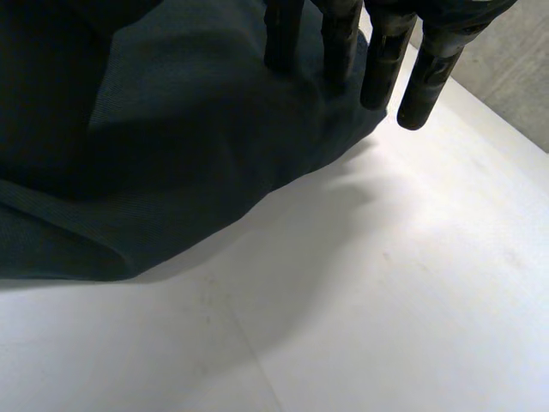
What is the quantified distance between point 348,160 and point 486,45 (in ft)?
1.164

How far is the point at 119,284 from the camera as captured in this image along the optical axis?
217 mm

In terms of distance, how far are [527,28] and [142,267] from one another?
1.897ft

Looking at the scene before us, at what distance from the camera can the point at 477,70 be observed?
20.44 inches

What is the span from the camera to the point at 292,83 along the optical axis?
0.218 metres

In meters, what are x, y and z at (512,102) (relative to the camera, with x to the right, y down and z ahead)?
(0.354, -0.148, 0.491)

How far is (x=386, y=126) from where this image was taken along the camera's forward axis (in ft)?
1.279

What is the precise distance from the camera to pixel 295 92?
0.219 meters

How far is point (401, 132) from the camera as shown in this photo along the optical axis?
1.286 ft

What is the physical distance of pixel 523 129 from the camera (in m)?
0.486

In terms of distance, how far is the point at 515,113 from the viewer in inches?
19.28

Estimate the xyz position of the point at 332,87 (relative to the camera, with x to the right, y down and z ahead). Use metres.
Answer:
(0.042, -0.080, 0.235)

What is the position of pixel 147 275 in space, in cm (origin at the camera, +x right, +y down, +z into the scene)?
(-8.3, 4.8, 22.5)
